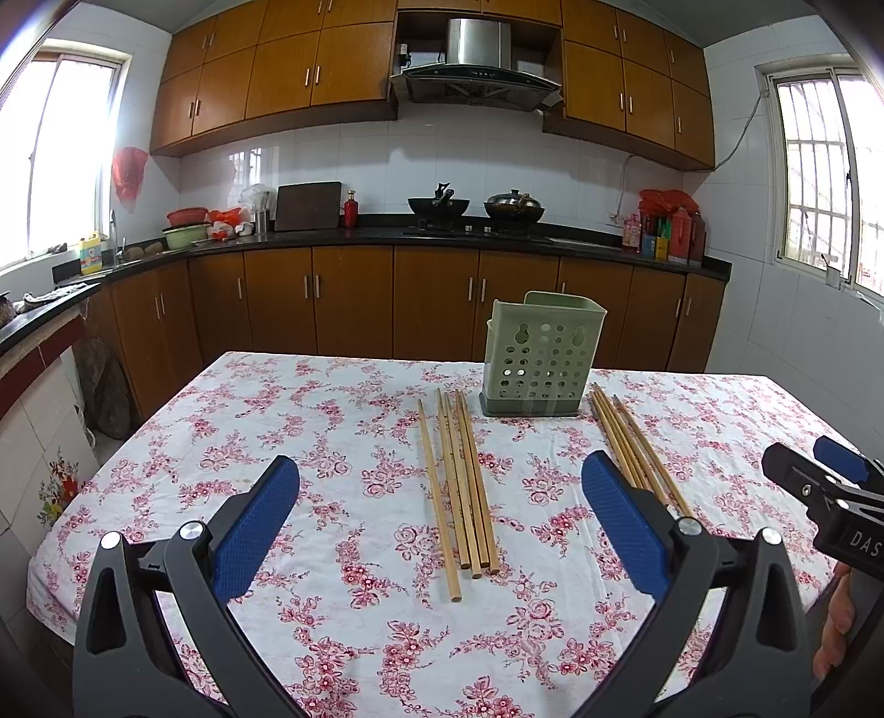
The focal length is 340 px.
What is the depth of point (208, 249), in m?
1.395
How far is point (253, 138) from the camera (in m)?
1.648
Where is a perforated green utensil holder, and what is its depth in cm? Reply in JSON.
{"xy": [542, 357], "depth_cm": 38.0}
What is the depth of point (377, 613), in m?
0.175
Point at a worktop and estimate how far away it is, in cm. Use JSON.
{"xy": [343, 635], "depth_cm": 15.5}
